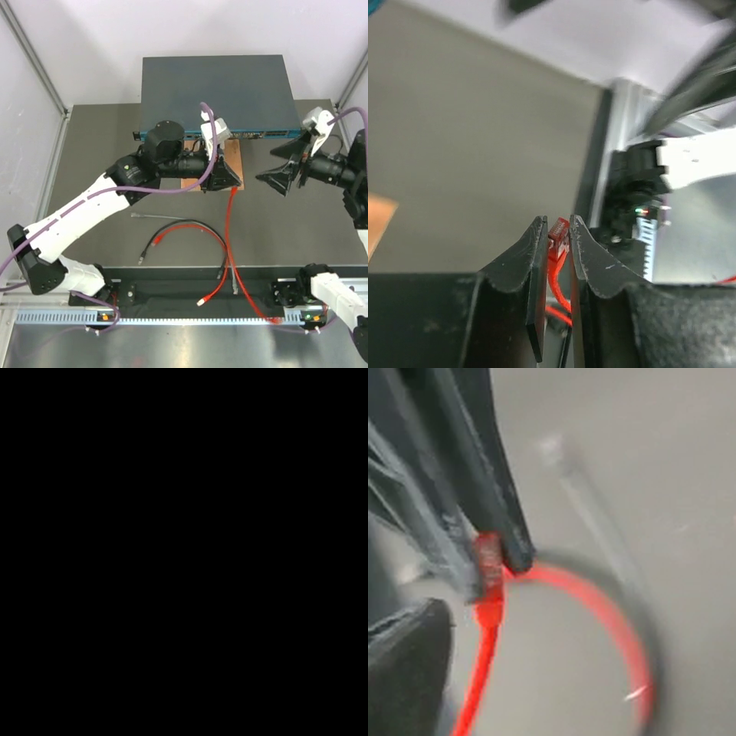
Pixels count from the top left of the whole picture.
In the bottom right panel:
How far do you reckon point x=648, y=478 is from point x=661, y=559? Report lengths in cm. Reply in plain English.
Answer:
approx 8.2 cm
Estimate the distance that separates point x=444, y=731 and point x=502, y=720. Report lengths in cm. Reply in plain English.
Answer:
The distance is about 4.6 cm.
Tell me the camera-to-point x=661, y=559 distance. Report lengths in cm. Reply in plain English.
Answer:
It's about 58.3 cm away.
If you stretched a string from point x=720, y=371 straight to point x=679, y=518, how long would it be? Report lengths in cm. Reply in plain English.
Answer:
Around 16.4 cm, point to point.
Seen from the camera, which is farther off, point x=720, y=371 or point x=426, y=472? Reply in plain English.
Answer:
That's point x=720, y=371.
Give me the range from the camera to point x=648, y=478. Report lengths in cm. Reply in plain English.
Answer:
It's 62.5 cm away.
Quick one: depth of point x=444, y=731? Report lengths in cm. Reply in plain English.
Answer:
Close to 57.3 cm.
